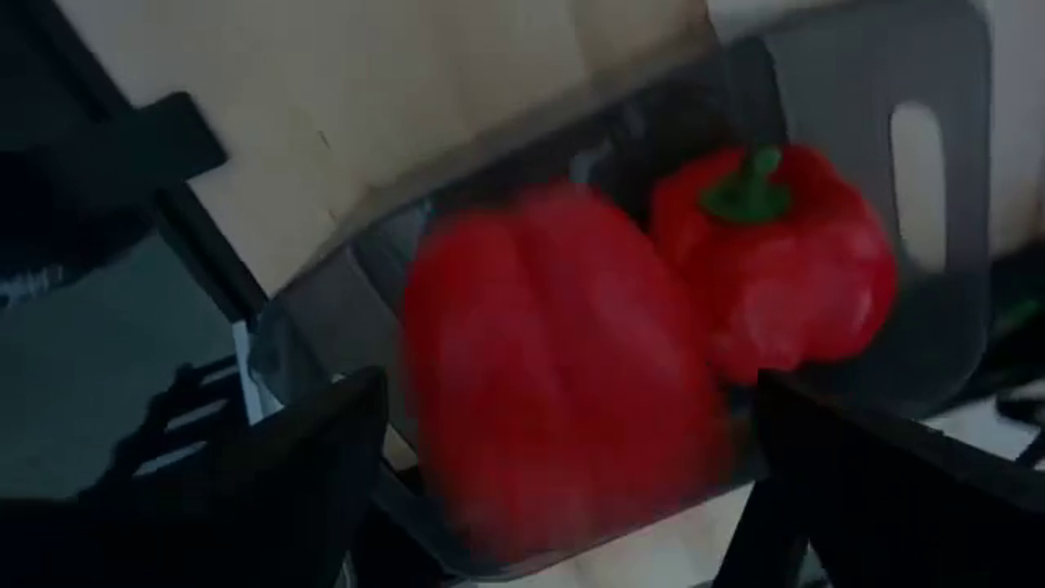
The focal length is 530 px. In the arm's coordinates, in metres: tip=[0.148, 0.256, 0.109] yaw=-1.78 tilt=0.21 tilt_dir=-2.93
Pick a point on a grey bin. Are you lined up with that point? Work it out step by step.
Grey bin: at (915, 147)
Where the gripper would land: (566, 346)
Error right in the image ~ 0.159 m
Error up in the image ~ 0.013 m
Image right, in the arm's axes = (cos(yaw), sin(yaw)) = (cos(-1.78), sin(-1.78)) = (-0.208, -0.978)
Image up, in the arm's axes = (-sin(yaw), cos(yaw)) = (0.978, -0.208)
Move = error right * image right + error up * image up = 0.159 * (-0.208, -0.978) + 0.013 * (0.978, -0.208) = (-0.020, -0.158) m
Goal = tip + move = (0.148, 0.256) + (-0.020, -0.158) = (0.128, 0.098) m
Distance to move = sqrt((-0.020)**2 + (-0.158)**2) = 0.159 m
Lined up (within 0.02 m)? 0.159 >= 0.02, so no
